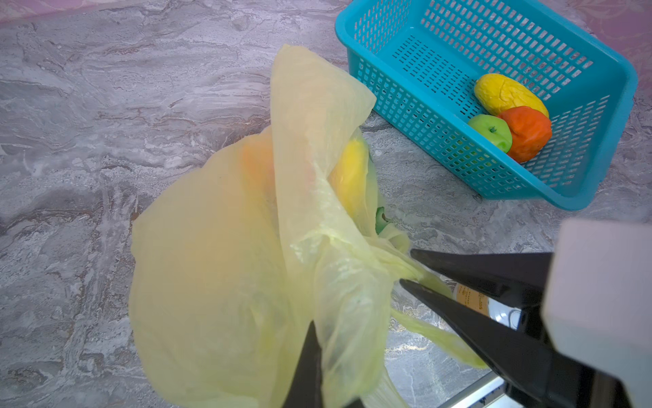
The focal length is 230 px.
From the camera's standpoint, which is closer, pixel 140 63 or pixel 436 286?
pixel 436 286

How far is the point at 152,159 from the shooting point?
0.323m

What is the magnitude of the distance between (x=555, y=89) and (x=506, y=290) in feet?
1.349

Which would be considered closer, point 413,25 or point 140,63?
point 140,63

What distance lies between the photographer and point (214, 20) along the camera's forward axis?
1.319 ft

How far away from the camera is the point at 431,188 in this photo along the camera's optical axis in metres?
0.352

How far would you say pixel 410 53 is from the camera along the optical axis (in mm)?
422

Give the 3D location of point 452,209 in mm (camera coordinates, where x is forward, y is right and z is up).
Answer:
(345, 194, -14)

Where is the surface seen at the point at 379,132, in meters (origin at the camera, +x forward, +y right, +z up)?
(0.371, 0.090, 0.103)

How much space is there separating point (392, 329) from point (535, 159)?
31.4 centimetres

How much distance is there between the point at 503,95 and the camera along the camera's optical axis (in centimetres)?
36.2

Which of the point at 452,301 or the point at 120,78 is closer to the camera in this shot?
the point at 452,301

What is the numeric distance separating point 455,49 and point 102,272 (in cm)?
62.9

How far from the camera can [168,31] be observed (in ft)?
1.267

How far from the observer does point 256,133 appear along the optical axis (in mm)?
349

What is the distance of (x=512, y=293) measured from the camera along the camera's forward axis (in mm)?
138

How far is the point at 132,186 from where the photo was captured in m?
0.310

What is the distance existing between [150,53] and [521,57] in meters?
0.602

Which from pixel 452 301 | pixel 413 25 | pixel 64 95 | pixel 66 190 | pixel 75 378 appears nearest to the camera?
pixel 452 301

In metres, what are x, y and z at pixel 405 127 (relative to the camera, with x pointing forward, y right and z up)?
(0.350, 0.126, 0.104)

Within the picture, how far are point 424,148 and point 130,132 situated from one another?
437 millimetres

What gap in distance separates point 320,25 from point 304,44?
54mm

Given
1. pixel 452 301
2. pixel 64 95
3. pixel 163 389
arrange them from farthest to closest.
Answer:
pixel 64 95, pixel 163 389, pixel 452 301
